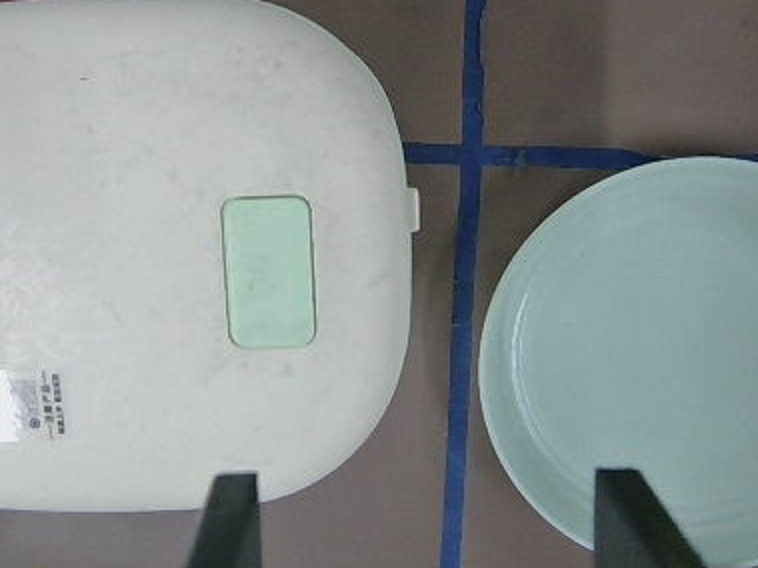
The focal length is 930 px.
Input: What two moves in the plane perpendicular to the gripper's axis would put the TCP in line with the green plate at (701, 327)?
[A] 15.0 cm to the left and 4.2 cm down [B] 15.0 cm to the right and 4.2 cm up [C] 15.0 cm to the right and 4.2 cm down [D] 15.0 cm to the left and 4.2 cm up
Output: C
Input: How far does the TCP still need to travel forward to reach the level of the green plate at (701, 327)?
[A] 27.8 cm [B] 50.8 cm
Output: A
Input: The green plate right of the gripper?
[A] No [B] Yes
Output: B
